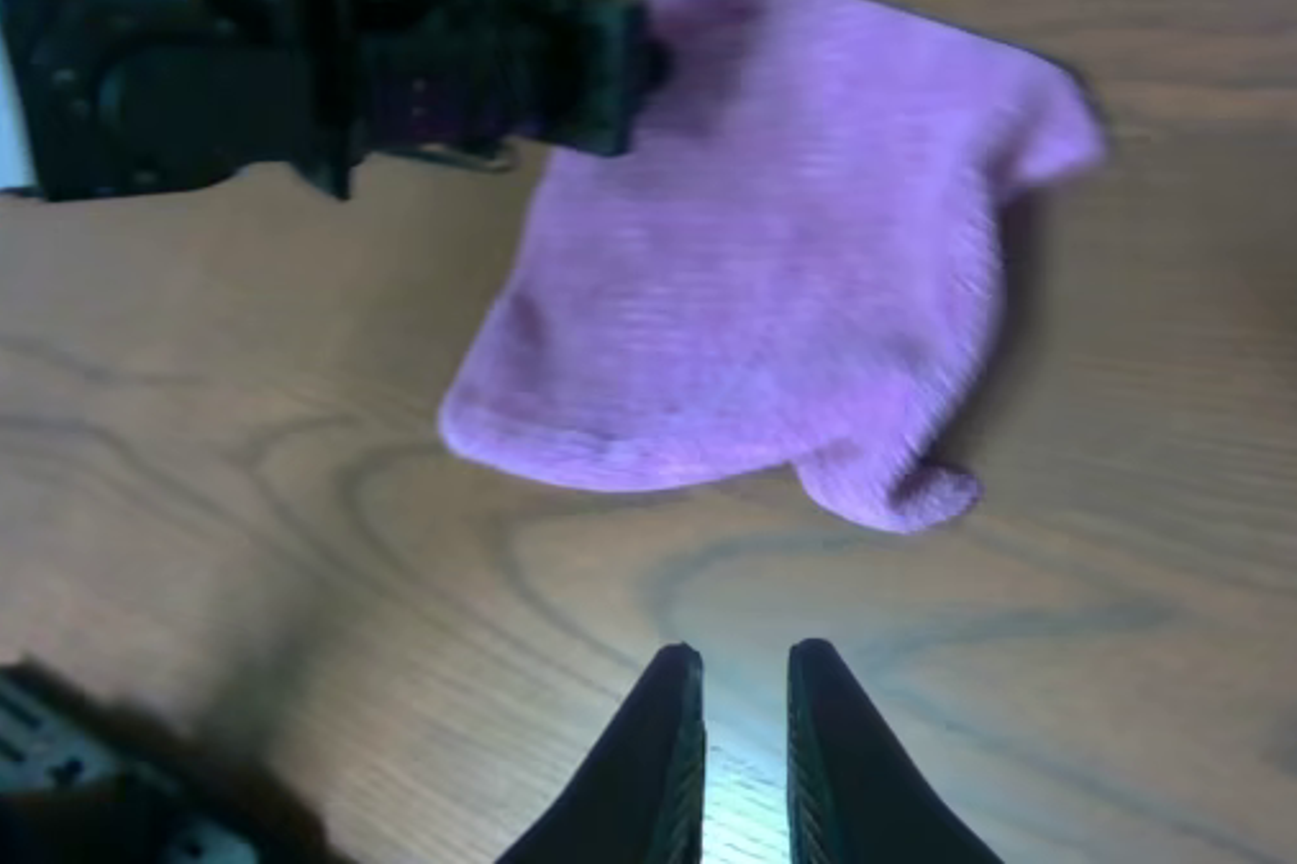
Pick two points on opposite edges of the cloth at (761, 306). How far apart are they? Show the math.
Actual size ≈ 23.3 cm
Endpoints: (698, 481), (871, 4)
Size in the image = √((871 - 698)² + (481 - 4)²) = 507 px
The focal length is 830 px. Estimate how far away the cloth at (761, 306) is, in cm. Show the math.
Depth = focal length × actual size / size in the image = 830 × 23.3 / 507 = 38.1 cm
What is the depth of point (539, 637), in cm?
37.7
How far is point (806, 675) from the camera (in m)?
0.081
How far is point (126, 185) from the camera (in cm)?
23.3
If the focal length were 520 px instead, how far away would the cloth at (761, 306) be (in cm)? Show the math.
Depth = focal length × actual size / size in the image = 520 × 23.3 / 507 = 23.9 cm
